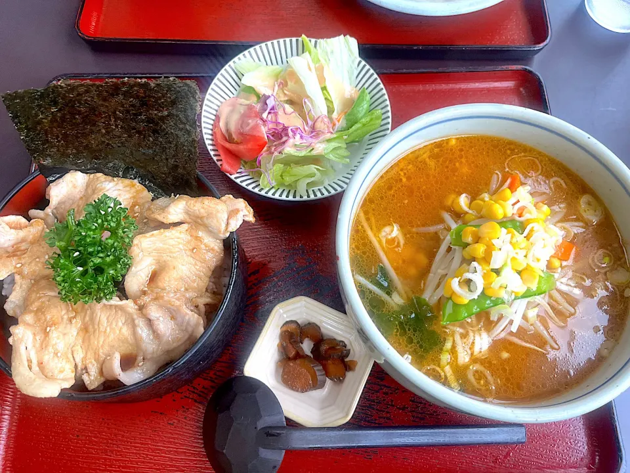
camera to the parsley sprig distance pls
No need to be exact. Maybe 301 millimetres.
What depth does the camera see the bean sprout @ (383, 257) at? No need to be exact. Its depth is about 349 millimetres.
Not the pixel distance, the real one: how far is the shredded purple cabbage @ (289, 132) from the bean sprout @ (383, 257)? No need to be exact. Around 165 millimetres.
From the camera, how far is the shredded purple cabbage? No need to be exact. Maybe 461 millimetres.
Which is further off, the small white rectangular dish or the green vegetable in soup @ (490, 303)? Looks like the small white rectangular dish.
